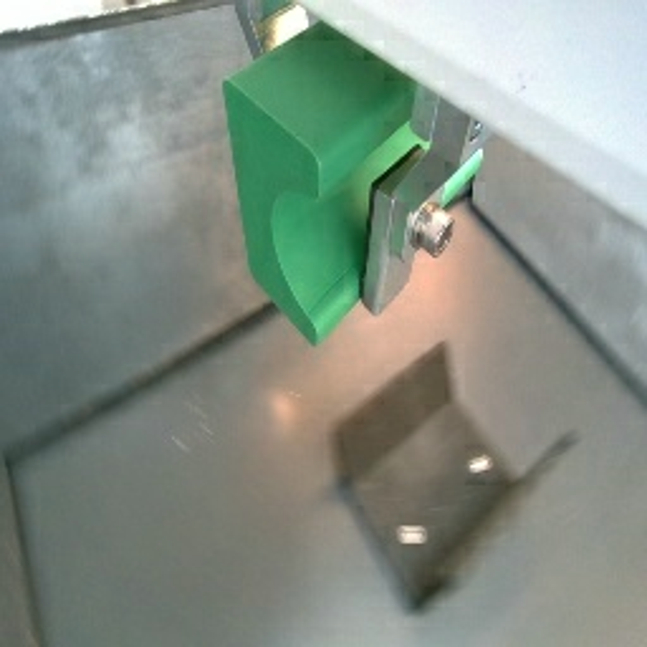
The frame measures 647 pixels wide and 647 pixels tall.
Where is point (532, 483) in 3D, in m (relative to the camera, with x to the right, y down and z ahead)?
(0.143, 0.078, 0.260)

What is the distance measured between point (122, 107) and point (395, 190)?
27.7cm

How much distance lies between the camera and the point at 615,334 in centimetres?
39.0

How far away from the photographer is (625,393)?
379 mm

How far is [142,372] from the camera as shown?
0.322 meters

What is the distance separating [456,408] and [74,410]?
310 millimetres

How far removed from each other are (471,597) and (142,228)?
32.6 cm

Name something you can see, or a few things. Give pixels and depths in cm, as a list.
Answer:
- fixture [425,496]: 30.3 cm

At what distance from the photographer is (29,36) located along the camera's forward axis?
28.1cm

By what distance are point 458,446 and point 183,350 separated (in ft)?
0.784

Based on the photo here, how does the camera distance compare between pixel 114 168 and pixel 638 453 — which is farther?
pixel 638 453

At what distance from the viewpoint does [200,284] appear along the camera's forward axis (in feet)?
1.122

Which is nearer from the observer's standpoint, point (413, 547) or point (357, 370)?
point (413, 547)

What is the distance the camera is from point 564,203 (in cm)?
42.9

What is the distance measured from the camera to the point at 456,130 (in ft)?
0.329

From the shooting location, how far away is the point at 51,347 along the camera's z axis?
292 mm

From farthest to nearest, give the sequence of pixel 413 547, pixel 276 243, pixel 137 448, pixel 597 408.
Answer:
pixel 597 408
pixel 137 448
pixel 413 547
pixel 276 243

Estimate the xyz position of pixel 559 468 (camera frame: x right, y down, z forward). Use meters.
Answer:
(0.208, 0.091, 0.334)
